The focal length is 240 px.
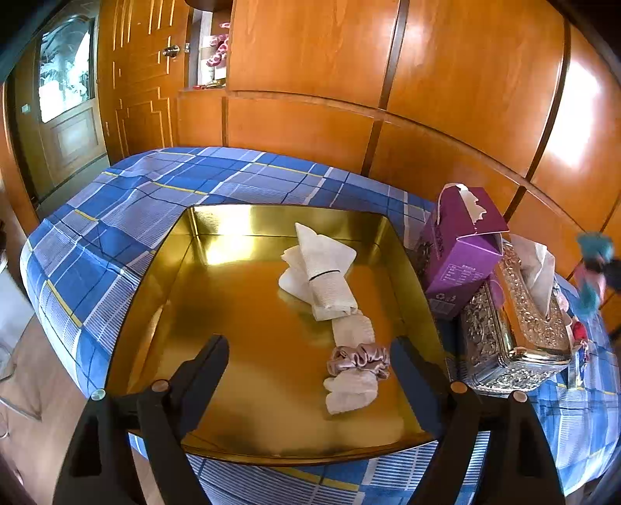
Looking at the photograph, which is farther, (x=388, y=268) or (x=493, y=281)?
(x=388, y=268)

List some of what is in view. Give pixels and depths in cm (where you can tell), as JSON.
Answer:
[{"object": "gold tray", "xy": [202, 249], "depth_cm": 30.2}, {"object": "wood panels", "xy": [575, 113]}]

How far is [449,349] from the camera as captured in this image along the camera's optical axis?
0.759ft

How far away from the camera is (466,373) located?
0.639 ft

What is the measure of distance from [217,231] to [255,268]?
0.087 m

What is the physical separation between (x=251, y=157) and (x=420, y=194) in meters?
0.410

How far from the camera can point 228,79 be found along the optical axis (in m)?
0.432

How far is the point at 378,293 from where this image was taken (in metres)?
0.281

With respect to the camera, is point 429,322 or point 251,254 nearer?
point 429,322

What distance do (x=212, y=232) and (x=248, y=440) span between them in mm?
266

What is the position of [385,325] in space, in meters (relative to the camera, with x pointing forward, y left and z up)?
(0.251, -0.085, -0.060)

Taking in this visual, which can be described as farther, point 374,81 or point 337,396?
point 374,81

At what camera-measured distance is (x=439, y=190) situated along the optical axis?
474 millimetres

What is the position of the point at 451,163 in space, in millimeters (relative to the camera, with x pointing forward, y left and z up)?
(421, -316, 237)

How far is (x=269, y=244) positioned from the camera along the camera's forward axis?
32.0 cm

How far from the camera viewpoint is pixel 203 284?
263mm

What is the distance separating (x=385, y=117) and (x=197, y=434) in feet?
1.939

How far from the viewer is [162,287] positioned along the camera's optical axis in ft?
0.757
